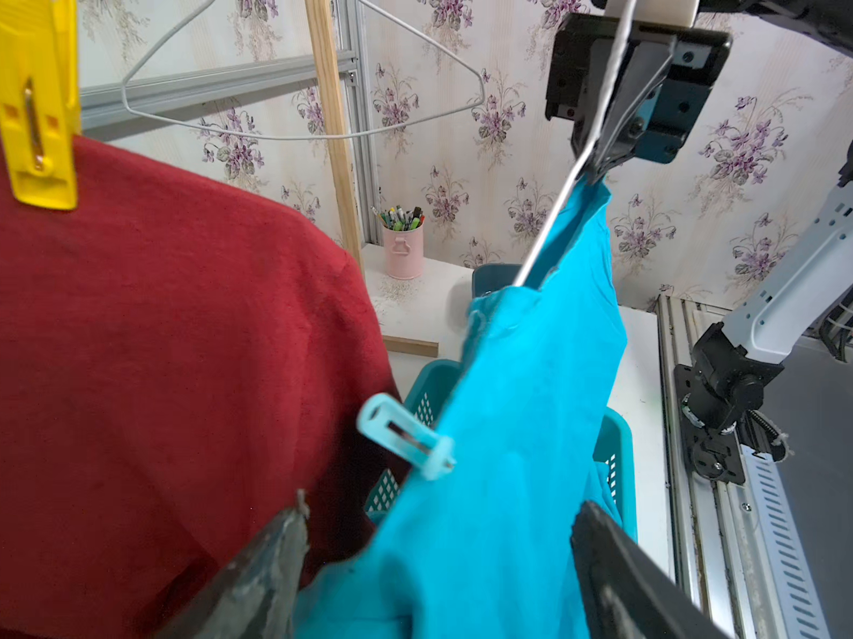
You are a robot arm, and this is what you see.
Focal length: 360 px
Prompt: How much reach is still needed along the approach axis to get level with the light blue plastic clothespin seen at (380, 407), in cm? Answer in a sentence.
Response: Along the tool axis, the light blue plastic clothespin seen at (380, 407) sits beyond the tool tip by 1.9cm.

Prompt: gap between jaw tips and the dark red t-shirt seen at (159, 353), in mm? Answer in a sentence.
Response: The dark red t-shirt seen at (159, 353) lies roughly 129mm from the fingertips.

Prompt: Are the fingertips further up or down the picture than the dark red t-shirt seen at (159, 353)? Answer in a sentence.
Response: In the picture, the fingertips appear further down.

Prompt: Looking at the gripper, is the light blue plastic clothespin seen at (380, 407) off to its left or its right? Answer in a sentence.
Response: Compared with the jaws, the light blue plastic clothespin seen at (380, 407) is off to the left.

